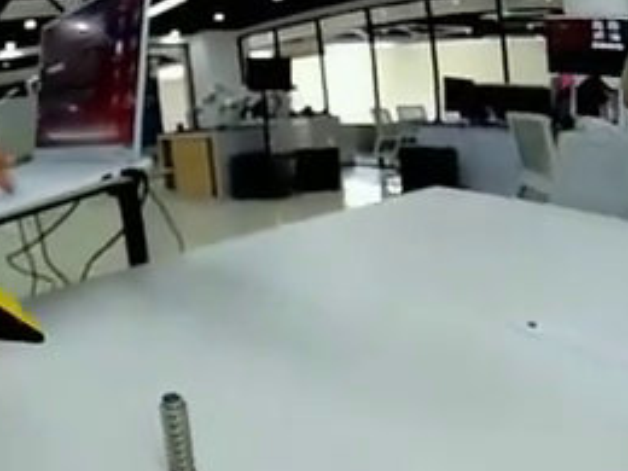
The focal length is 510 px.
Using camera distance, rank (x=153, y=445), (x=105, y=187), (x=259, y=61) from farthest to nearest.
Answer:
(x=259, y=61) > (x=105, y=187) > (x=153, y=445)

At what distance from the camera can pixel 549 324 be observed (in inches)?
18.44

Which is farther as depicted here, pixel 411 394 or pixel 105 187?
pixel 105 187

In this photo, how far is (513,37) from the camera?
5.26 m

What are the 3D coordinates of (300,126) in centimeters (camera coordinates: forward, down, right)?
(566.1, -120.6, -10.8)

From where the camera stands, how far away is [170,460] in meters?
0.27

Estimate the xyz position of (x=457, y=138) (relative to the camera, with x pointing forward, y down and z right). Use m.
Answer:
(4.620, -0.905, 1.371)

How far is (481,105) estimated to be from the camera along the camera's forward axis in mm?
5186

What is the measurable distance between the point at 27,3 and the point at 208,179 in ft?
8.74

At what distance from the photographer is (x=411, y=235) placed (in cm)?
80.2

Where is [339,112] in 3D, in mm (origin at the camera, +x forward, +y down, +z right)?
(6260, -1513, 366)

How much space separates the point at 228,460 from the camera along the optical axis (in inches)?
11.26

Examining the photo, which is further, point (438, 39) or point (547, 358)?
point (438, 39)

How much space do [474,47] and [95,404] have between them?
6060mm

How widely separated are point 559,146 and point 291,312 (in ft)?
2.76

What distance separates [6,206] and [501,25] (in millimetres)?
5828

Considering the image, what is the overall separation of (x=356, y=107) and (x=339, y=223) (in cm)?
554.3

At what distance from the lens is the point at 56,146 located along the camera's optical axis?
69.5 centimetres

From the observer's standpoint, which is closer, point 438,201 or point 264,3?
point 438,201

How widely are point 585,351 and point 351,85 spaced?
605.9 centimetres

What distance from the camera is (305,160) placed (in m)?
5.40

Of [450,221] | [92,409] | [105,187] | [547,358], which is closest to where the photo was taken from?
[92,409]

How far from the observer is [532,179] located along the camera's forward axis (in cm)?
259.1
